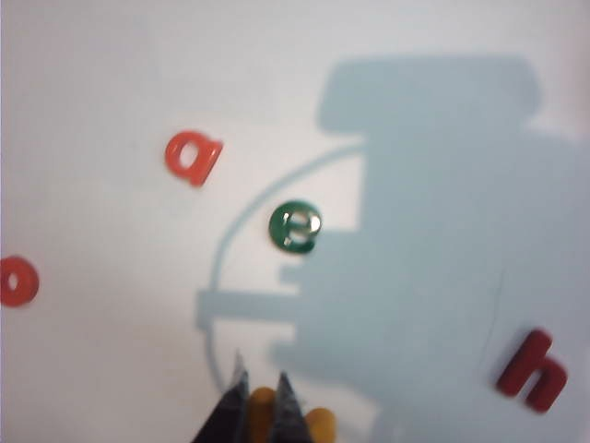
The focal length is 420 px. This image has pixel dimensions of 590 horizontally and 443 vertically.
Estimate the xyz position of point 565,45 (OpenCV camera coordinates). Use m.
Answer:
(0.101, -0.066, 0.159)

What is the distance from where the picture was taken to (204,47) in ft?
0.59

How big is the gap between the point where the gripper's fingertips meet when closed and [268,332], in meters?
0.10

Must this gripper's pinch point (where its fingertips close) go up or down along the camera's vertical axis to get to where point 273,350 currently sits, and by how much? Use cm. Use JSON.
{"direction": "down", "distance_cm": 2.3}

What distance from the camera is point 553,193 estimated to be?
0.17 metres

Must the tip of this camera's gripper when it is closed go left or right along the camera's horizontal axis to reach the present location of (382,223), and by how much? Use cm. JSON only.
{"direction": "right", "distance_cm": 4.4}

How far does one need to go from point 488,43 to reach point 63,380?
0.820 ft

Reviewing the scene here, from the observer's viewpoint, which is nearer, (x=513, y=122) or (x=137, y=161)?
(x=513, y=122)

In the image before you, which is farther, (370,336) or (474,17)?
(370,336)

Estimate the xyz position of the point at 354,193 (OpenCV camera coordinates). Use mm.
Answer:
(23, -11, 179)

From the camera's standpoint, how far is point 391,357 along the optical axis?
18.5 cm

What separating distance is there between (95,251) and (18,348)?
71mm

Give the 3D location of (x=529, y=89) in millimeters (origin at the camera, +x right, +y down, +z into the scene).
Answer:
(89, -50, 163)

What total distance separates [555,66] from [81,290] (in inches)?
9.00

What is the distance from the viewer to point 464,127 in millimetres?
168

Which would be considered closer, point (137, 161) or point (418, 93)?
point (418, 93)

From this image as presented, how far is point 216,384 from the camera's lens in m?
0.20

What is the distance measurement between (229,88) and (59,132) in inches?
3.34

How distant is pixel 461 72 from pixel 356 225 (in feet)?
0.24

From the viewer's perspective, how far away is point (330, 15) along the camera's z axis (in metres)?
0.17

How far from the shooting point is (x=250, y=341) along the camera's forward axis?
195 millimetres

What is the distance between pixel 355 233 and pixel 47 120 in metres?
0.15

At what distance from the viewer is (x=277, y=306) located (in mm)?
190

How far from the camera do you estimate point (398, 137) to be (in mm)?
173

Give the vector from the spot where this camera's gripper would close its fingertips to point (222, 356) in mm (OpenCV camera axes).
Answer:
(-28, 27, 102)
